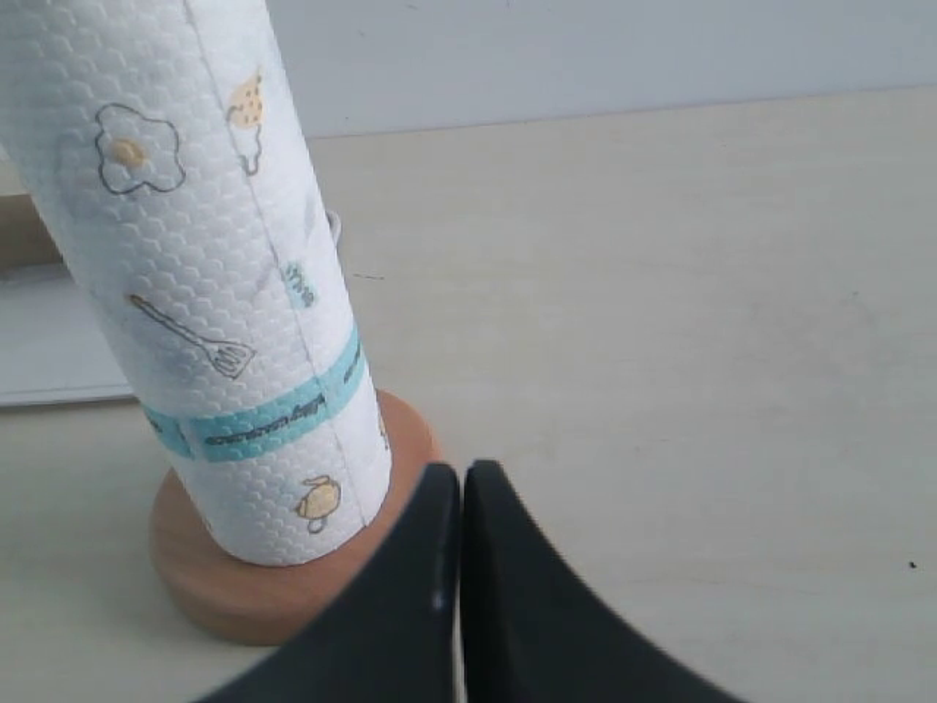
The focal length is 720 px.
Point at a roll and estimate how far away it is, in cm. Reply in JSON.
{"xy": [207, 280], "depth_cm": 18.7}
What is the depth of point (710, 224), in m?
0.48
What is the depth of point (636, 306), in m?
0.42
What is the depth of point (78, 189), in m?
0.17
